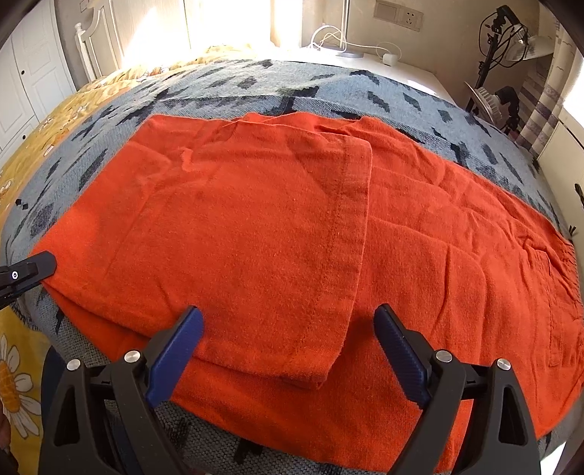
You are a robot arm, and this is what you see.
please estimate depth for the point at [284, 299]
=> Around 0.121 metres.
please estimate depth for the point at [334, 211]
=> Around 0.144 metres.
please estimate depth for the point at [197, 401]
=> Around 0.087 metres.
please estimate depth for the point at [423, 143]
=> Around 0.231 metres.
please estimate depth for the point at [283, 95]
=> Around 0.260 metres.
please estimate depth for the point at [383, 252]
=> Around 0.134 metres.
